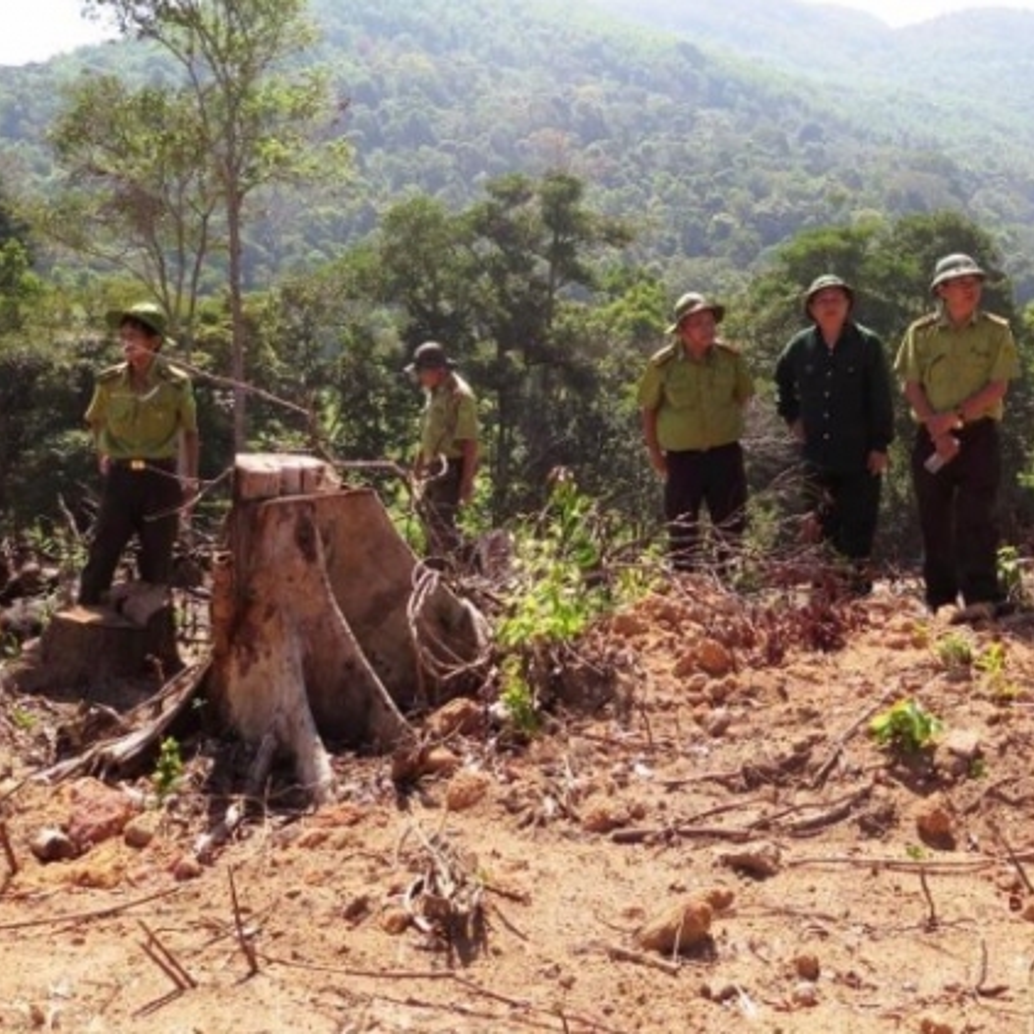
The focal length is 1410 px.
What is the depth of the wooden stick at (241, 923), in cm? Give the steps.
Opposite edges: (226, 870), (256, 976)
Real size ~ 26.5 cm
Apparent size = sqrt((256 - 226)**2 + (976 - 870)**2) = 110 px
Distance from the camera = focal length * real size / apparent size = 1410 * 26.5 / 110 = 339.7 cm
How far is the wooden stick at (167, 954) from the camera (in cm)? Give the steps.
Opposite edges: (137, 921), (195, 988)
Real size ~ 20.7 cm
Apparent size = sqrt((195 - 137)**2 + (988 - 921)**2) = 89 px
Distance from the camera = focal length * real size / apparent size = 1410 * 20.7 / 89 = 327.9 cm
